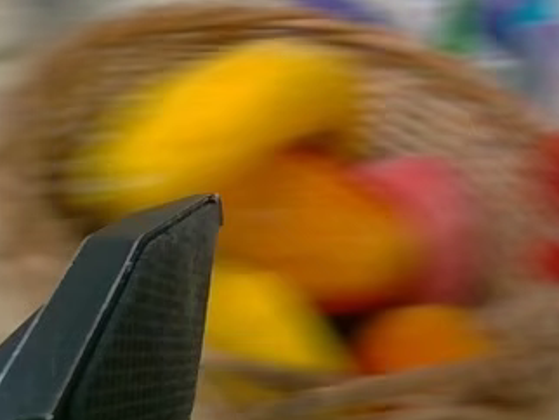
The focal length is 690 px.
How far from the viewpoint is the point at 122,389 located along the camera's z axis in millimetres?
70

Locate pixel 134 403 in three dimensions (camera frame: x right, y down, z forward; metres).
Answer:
(-0.015, 0.020, 0.073)

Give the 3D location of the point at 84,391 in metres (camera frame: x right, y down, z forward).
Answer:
(-0.017, 0.016, 0.064)

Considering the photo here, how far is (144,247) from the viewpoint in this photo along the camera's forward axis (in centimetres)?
7.7

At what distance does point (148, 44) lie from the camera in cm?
28.4

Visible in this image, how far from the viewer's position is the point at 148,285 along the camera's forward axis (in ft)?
0.25

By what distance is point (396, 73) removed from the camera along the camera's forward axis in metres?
0.30

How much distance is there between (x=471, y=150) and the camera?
0.952 feet

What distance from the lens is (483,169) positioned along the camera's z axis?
0.29m

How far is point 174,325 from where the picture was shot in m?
0.09

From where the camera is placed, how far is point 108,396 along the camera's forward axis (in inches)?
2.66
